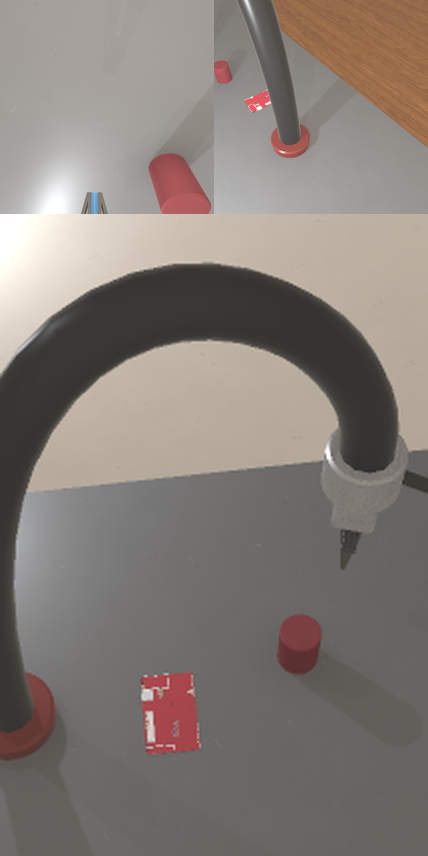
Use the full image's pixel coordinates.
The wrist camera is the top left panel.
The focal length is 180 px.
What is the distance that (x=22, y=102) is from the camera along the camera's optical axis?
0.17m

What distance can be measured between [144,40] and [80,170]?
0.16 metres

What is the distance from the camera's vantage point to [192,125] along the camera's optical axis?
0.19m

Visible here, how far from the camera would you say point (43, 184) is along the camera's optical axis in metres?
0.22

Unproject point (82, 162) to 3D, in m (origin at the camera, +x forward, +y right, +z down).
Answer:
(0.207, -0.029, 0.066)

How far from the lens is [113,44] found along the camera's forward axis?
0.15 meters

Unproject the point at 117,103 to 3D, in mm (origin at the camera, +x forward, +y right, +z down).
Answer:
(174, 10, -3)

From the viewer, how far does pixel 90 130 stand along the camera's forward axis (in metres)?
0.19

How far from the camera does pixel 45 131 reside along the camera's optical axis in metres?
0.19

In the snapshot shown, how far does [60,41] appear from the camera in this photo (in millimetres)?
148

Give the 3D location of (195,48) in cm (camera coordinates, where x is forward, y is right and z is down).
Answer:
(15.4, 7.3, -4.8)

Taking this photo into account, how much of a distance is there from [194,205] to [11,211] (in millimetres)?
244

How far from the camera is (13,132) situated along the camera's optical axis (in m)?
0.19

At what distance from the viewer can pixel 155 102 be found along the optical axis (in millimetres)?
175

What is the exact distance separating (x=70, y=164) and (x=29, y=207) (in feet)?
0.35
